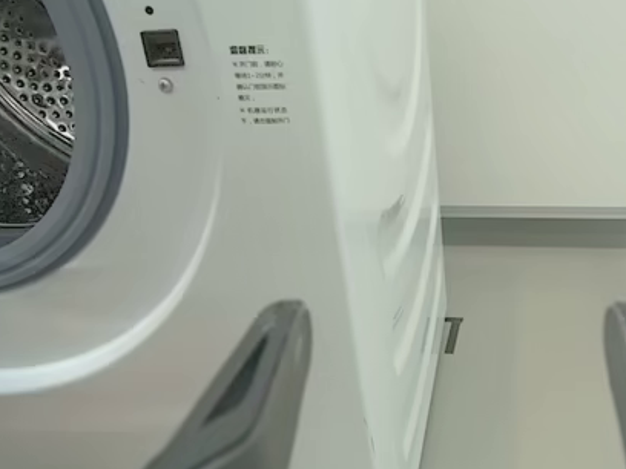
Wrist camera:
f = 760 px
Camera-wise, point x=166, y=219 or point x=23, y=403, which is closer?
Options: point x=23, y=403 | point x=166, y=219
point x=166, y=219

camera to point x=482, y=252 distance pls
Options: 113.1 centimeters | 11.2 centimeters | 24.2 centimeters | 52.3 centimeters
113.1 centimeters

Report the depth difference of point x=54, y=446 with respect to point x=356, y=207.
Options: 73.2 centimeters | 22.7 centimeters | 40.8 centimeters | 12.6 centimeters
12.6 centimeters

